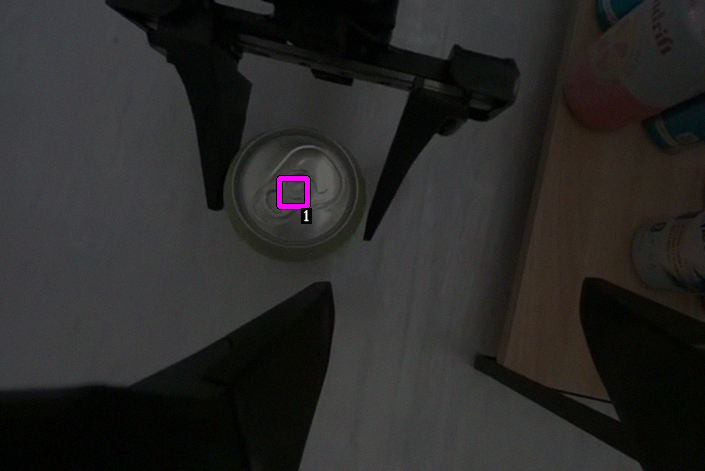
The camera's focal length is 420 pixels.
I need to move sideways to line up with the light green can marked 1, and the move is 67 mm to the left.
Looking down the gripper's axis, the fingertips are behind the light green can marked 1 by 95 mm.
